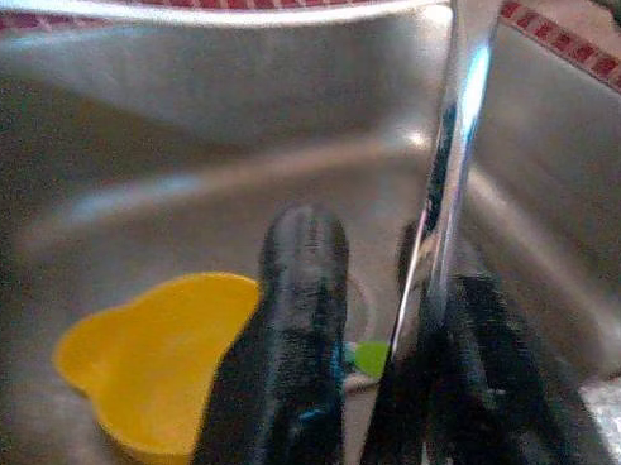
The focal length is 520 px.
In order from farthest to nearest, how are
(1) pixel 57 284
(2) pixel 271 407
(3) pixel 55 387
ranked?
(1) pixel 57 284 → (3) pixel 55 387 → (2) pixel 271 407

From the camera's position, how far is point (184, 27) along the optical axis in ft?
1.12

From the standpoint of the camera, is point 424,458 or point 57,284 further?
point 57,284

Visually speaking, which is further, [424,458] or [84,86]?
[84,86]

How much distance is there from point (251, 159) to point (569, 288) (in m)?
0.28

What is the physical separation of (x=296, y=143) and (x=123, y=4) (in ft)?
0.56

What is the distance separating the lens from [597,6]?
404 mm

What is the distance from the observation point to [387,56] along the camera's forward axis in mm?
417

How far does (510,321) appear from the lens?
6.7 cm

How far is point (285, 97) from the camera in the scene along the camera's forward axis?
1.336ft

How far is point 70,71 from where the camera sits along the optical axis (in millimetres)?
330

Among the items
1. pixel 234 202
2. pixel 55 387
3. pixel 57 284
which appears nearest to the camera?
pixel 55 387

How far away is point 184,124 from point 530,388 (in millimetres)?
363

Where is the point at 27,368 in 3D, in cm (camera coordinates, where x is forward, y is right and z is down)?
(29.9, -16.0, 7.7)

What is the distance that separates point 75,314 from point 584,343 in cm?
35.7

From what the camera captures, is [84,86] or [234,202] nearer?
[84,86]

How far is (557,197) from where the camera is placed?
389mm

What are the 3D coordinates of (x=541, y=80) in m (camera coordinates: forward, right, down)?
(0.375, 0.176, -0.116)

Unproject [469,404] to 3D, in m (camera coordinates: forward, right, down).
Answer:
(0.060, 0.019, 0.021)

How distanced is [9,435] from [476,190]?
37.6 cm

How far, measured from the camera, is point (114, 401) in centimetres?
29.0

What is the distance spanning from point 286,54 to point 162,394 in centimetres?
25.1

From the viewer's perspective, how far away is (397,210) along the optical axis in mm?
438
